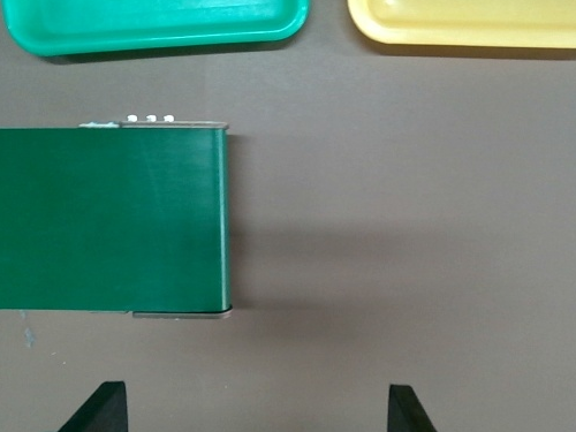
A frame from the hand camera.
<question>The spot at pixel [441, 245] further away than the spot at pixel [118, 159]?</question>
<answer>Yes</answer>
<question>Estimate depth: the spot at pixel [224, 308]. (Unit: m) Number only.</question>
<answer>0.373</answer>
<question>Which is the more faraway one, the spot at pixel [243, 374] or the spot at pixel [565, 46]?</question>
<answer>spot at pixel [243, 374]</answer>
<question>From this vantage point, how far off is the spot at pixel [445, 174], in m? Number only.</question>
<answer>0.417</answer>
